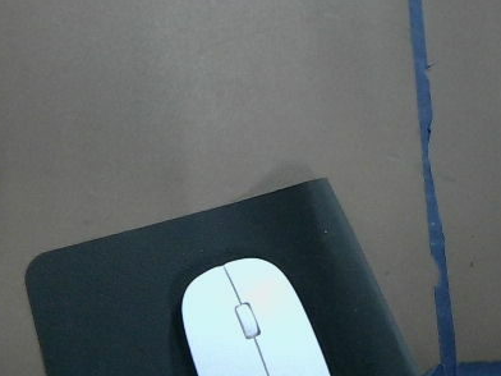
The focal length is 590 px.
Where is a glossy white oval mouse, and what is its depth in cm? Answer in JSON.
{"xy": [258, 360], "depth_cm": 26.6}
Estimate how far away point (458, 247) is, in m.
0.344
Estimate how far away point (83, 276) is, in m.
0.278
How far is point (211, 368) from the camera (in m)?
0.261
